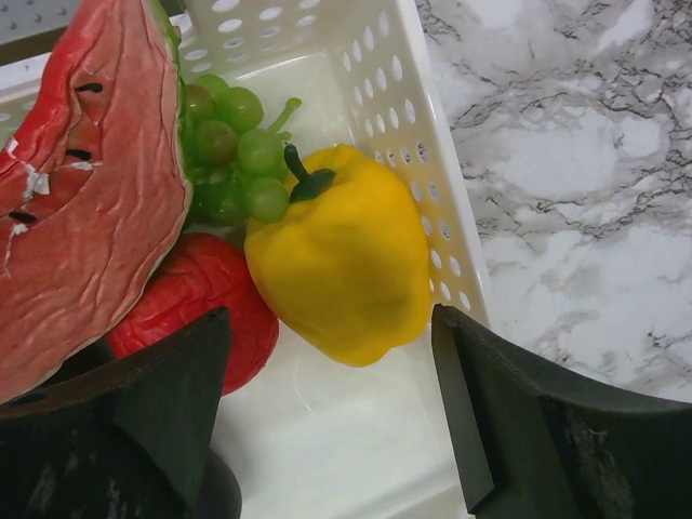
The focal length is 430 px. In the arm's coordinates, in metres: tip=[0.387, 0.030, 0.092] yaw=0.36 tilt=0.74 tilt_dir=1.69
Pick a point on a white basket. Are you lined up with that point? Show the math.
White basket: at (322, 438)
Going straight down, the gripper lands at: (327, 309)
Offset right in the image ~ 0.006 m
Offset up in the image ~ -0.094 m
Image right, in the arm's axes = (cos(yaw), sin(yaw)) = (cos(0.36), sin(0.36)) = (0.936, 0.352)
Image up, in the arm's axes = (-sin(yaw), cos(yaw)) = (-0.352, 0.936)
Move = offset right * image right + offset up * image up = 0.006 * (0.936, 0.352) + (-0.094) * (-0.352, 0.936) = (0.039, -0.086) m
New position = tip + move = (0.387, 0.030) + (0.039, -0.086) = (0.426, -0.056) m
Length of the move = sqrt(0.039**2 + (-0.086)**2) = 0.094 m
Lined up (within 0.02 m)? 0.094 >= 0.02, so no
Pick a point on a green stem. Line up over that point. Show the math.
Green stem: at (294, 103)
Going straight down, the gripper lands at: (327, 309)
Offset right in the image ~ -0.005 m
Offset up in the image ~ 0.085 m
Image right, in the arm's axes = (cos(yaw), sin(yaw)) = (cos(0.36), sin(0.36)) = (0.936, 0.352)
Image up, in the arm's axes = (-sin(yaw), cos(yaw)) = (-0.352, 0.936)
Move = offset right * image right + offset up * image up = -0.005 * (0.936, 0.352) + 0.085 * (-0.352, 0.936) = (-0.035, 0.078) m
New position = tip + move = (0.387, 0.030) + (-0.035, 0.078) = (0.352, 0.108) m
Length of the move = sqrt((-0.035)**2 + 0.078**2) = 0.085 m
Already lined up (within 0.02 m)? 0.085 >= 0.02, so no
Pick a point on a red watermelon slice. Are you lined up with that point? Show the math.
Red watermelon slice: at (97, 191)
Going straight down, the gripper lands at: (327, 309)
Offset right in the image ~ -0.068 m
Offset up in the image ~ 0.045 m
Image right, in the arm's axes = (cos(yaw), sin(yaw)) = (cos(0.36), sin(0.36)) = (0.936, 0.352)
Image up, in the arm's axes = (-sin(yaw), cos(yaw)) = (-0.352, 0.936)
Move = offset right * image right + offset up * image up = -0.068 * (0.936, 0.352) + 0.045 * (-0.352, 0.936) = (-0.079, 0.018) m
New position = tip + move = (0.387, 0.030) + (-0.079, 0.018) = (0.308, 0.048) m
Length of the move = sqrt((-0.079)**2 + 0.018**2) = 0.081 m
Lined up (within 0.02 m)? 0.081 >= 0.02, so no
